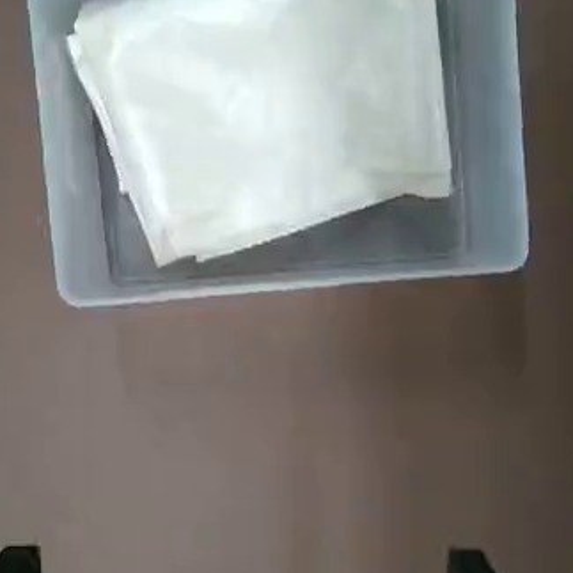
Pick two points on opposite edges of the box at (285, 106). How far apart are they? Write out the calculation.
Actual size: about 32.4 cm
Edge pixels: (41, 126), (519, 87)
Size in pixels = sqrt((519 - 41)^2 + (126 - 87)^2) = 480 px
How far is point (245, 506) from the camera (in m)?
0.584
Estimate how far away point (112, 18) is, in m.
0.467
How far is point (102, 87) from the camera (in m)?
0.478
